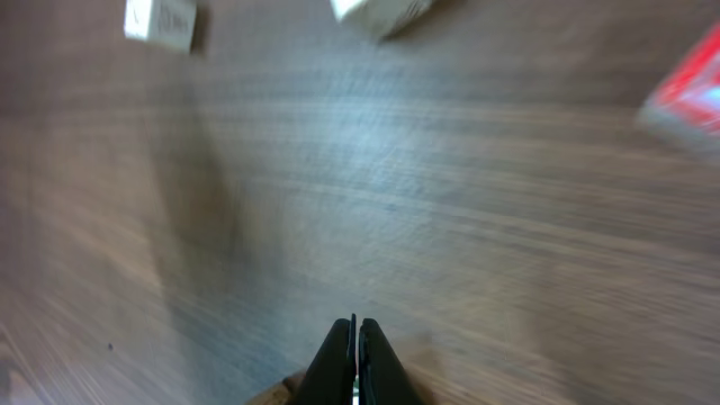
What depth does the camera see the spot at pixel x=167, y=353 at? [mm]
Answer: 267 millimetres
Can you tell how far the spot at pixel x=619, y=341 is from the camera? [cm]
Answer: 11.9 centimetres
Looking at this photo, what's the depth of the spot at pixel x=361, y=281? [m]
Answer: 0.173 metres
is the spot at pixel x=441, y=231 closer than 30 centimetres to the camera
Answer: Yes
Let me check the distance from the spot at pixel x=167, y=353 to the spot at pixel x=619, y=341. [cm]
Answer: 27.9 centimetres
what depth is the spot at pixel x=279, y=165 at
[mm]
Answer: 201 millimetres
